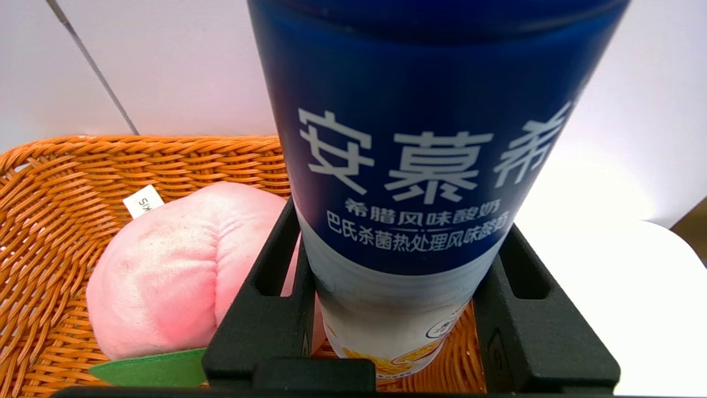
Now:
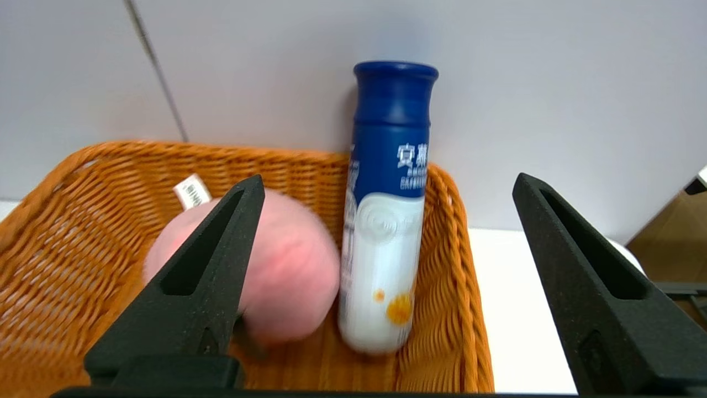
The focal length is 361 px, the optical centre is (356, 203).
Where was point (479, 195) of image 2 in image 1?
hidden
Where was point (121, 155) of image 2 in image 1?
[58, 154]
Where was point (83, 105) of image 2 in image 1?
[0, 96]
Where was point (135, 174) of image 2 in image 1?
[79, 177]
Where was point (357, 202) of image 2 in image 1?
hidden
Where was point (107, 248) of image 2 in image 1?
[53, 266]
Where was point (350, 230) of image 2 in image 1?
hidden
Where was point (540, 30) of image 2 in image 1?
out of view
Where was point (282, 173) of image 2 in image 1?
[252, 166]
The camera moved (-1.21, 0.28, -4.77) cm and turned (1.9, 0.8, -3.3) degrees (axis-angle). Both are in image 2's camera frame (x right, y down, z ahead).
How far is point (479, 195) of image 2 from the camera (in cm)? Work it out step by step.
In image 1: hidden, so can't triangulate
Estimated depth ≈ 32.0 cm
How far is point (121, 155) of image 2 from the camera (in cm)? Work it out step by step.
In image 1: (58, 154)
Lens distortion: small
With the camera's turn undone = (58, 154) rotated by (-1.9, -0.8, 3.3) degrees = (54, 148)
Disparity in x = 54 - 121 = -67 px
Pixels from centre = 54 - 356 = -302 px
Depth = (focal length * move right - pixels from centre * move ahead) / disparity = (361 * (-1.21) - (-302) * (-4.77)) / (-67) = (-436.81 - 1440.54) / (-67) = -1877.35 / (-67) = 28.0 cm
